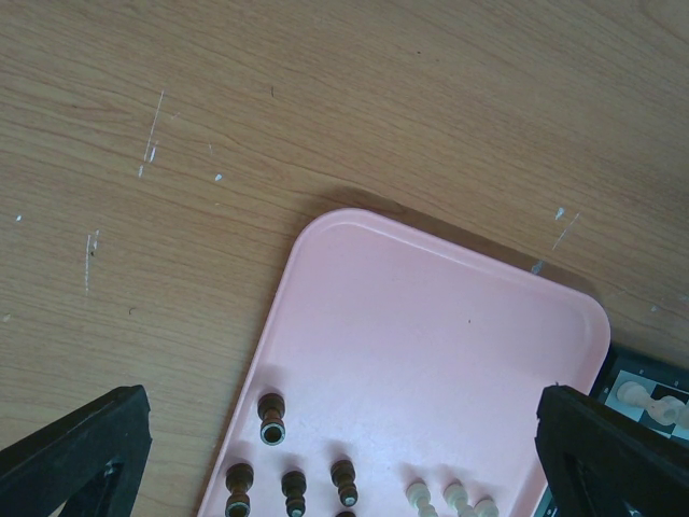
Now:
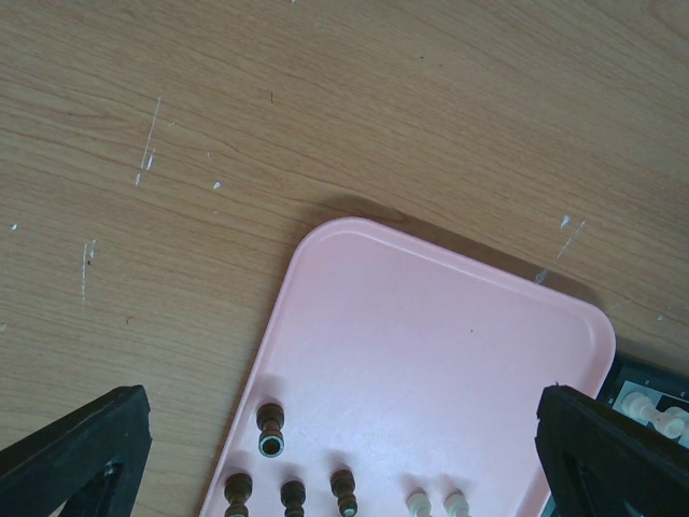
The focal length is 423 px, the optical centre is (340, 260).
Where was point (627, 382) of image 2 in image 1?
[621, 372]
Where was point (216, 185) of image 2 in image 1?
[218, 177]
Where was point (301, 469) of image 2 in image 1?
[302, 459]
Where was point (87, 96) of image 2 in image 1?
[91, 89]
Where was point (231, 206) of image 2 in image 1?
[233, 197]
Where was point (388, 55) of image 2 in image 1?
[385, 50]
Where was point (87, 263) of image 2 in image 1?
[90, 254]
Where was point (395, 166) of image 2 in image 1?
[393, 159]
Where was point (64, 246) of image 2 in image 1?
[67, 237]
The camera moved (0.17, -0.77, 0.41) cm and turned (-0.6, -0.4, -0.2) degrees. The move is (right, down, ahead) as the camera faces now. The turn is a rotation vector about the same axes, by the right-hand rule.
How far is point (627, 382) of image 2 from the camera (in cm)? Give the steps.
In image 1: (621, 372)
Lens distortion: small
With the camera's turn undone = (621, 372) rotated by (0.6, 0.4, 0.2) degrees = (624, 369)
Parallax in y = 369 − 382 = -13 px
Pixels from centre = 369 − 260 = 109 px
Depth = (focal length × move down − pixels from centre × move ahead) ÷ parallax = (423 × (-0.77) − 109 × 0.41) ÷ (-13) = (-325.71 − 44.69) ÷ (-13) = -370.4 ÷ (-13) = 28.5 cm
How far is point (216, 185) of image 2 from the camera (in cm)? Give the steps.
In image 1: (218, 177)
Lens distortion: small
With the camera's turn undone = (218, 177) rotated by (0.6, 0.4, 0.2) degrees = (221, 172)
Parallax in y = 172 − 185 = -13 px
Pixels from centre = 172 − 260 = -88 px
Depth = (focal length × move down − pixels from centre × move ahead) ÷ parallax = (423 × (-0.77) − (-88) × 0.41) ÷ (-13) = (-325.71 − (-36.08)) ÷ (-13) = -289.63 ÷ (-13) = 22.3 cm
